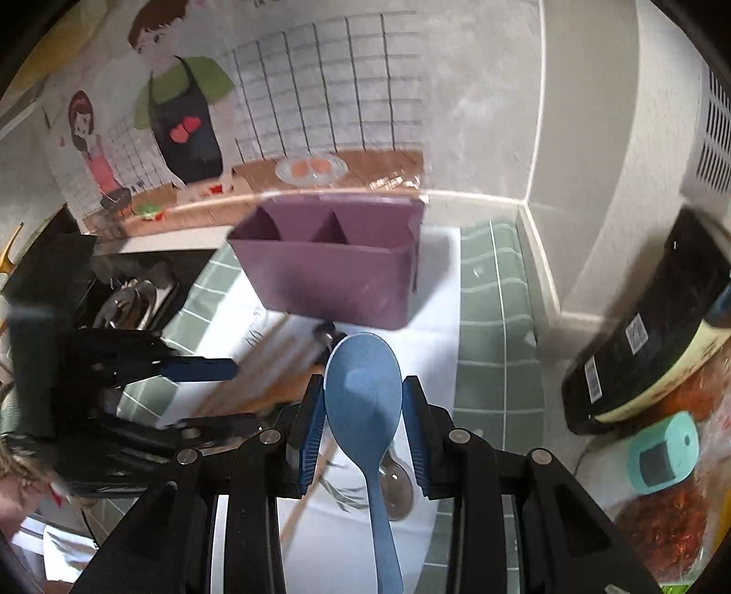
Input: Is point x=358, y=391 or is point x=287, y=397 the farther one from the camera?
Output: point x=287, y=397
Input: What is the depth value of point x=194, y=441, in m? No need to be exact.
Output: 0.12
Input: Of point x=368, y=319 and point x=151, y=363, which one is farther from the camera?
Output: point x=368, y=319
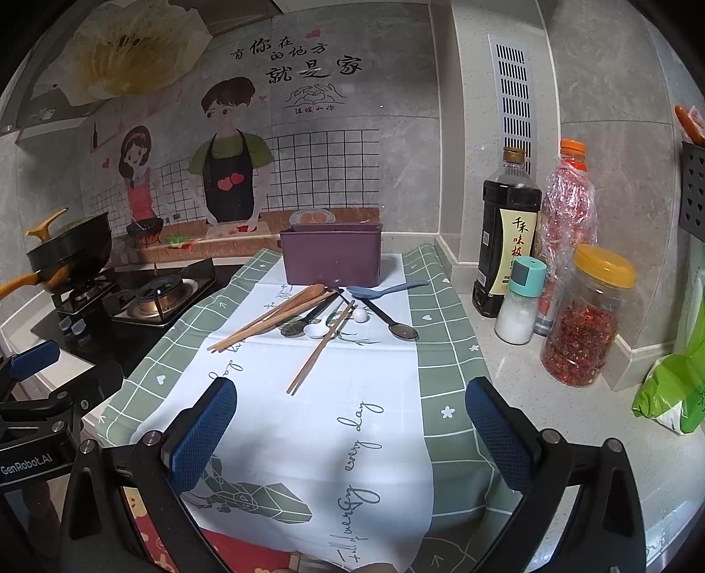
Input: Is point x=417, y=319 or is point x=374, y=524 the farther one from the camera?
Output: point x=417, y=319
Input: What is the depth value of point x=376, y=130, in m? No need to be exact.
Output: 0.53
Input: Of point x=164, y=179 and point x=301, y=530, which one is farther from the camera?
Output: point x=164, y=179
